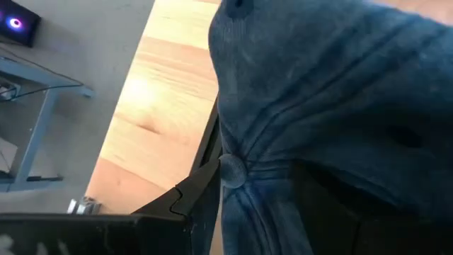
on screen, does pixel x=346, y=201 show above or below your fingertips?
below
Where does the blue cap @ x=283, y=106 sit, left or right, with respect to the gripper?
right
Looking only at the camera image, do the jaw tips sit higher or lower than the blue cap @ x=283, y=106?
lower
